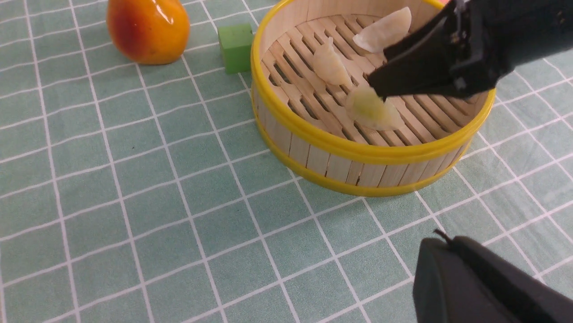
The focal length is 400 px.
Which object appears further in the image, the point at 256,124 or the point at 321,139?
the point at 256,124

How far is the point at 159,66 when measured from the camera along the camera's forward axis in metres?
0.440

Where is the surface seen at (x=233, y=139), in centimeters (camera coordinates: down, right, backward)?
(-2.6, -5.3, -39.0)

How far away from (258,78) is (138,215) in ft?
0.502

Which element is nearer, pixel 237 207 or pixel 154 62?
pixel 237 207

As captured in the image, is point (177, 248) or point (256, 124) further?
point (256, 124)

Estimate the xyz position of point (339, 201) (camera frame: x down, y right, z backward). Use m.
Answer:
(0.031, 0.045, -0.357)

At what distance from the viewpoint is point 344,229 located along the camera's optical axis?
34.2 cm

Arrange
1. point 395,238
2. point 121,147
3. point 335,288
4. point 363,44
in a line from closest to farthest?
1. point 335,288
2. point 395,238
3. point 121,147
4. point 363,44

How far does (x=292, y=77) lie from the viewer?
401 mm

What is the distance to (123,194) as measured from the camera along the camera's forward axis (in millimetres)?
350

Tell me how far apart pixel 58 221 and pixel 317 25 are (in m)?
0.319

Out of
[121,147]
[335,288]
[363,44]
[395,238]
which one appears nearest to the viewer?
[335,288]

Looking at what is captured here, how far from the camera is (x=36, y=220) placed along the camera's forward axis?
0.333 m

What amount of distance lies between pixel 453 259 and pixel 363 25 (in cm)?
40.0

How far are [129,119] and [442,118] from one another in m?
0.300

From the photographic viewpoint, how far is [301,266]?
322 mm

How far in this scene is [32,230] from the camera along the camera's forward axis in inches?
12.89

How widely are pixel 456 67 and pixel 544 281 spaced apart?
0.201 meters

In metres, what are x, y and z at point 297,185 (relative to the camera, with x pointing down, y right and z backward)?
(0.017, 0.008, -0.364)

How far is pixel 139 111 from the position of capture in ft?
1.322

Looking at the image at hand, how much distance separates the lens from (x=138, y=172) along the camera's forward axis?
1.190 ft
